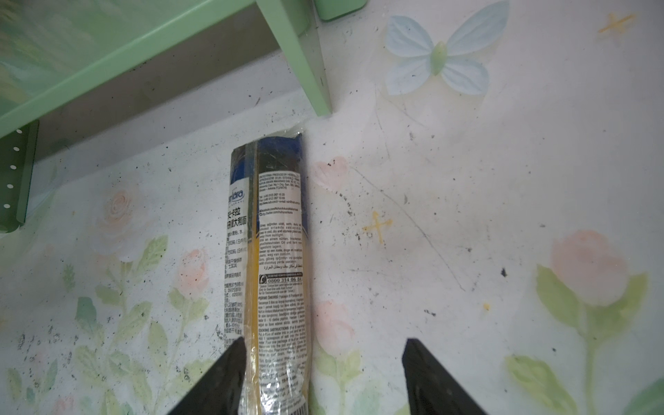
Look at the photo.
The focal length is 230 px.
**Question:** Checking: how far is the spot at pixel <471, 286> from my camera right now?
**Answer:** around 172mm

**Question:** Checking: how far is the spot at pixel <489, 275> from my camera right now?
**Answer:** around 170mm

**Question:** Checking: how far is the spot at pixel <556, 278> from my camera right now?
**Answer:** around 158mm

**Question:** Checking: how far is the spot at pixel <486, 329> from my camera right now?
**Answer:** around 165mm

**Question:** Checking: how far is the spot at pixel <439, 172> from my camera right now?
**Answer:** around 192mm

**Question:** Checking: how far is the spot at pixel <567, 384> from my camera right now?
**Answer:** around 148mm

